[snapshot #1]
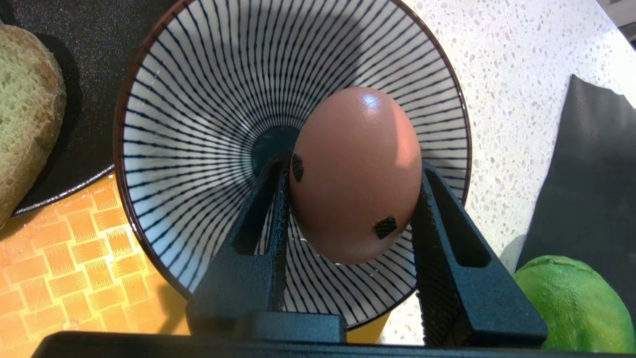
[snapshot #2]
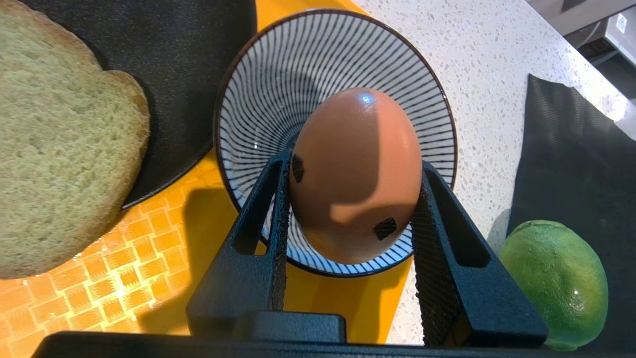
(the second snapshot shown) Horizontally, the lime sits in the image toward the right.
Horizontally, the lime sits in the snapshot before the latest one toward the right.
